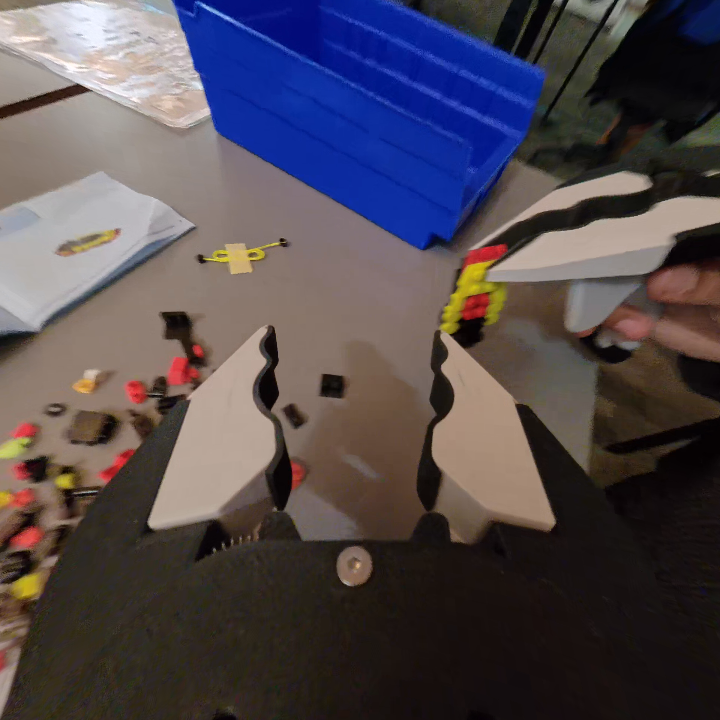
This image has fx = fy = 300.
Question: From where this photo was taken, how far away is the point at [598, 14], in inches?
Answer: roughly 130.8 in

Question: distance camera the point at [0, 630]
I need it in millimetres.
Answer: roughly 128 mm

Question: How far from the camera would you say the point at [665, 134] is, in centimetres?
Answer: roughly 161.2 cm

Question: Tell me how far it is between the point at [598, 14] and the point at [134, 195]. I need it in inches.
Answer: roughly 218.0 in

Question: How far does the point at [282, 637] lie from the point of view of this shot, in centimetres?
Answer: roughly 4.3 cm

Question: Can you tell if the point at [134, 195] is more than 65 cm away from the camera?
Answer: nope

